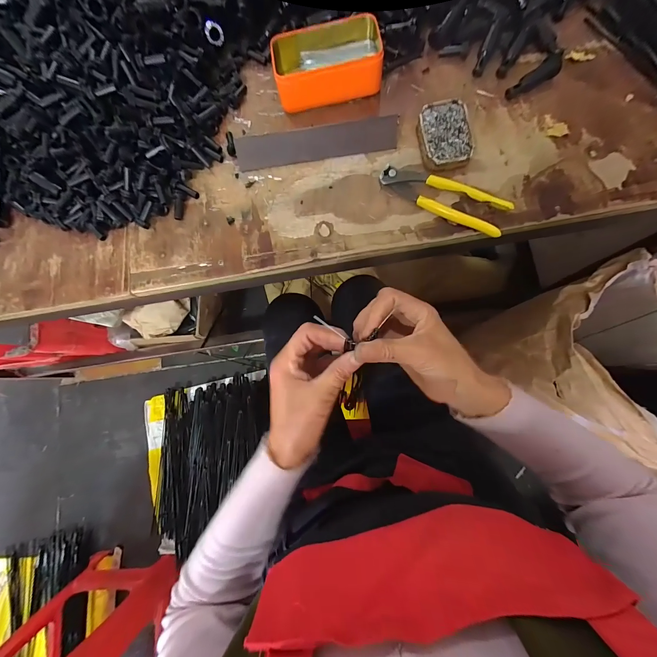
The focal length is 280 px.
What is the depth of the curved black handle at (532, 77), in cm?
37.3
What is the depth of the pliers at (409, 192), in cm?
36.3
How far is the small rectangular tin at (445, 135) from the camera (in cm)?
37.0
